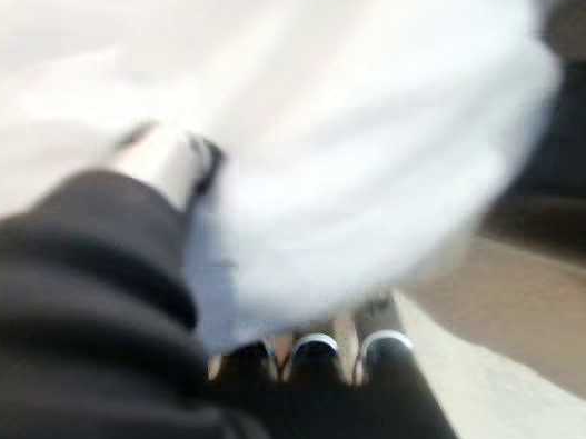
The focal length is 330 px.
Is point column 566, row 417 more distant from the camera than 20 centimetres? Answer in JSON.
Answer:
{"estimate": true}
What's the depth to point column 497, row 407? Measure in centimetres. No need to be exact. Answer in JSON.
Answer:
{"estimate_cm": 26}
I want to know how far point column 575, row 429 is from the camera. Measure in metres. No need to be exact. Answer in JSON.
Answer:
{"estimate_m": 0.26}
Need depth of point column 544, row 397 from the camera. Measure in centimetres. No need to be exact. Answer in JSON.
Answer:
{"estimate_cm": 26}
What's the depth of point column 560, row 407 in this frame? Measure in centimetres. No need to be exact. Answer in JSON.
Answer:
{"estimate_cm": 26}
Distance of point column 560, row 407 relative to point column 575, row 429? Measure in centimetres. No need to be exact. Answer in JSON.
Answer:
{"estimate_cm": 2}
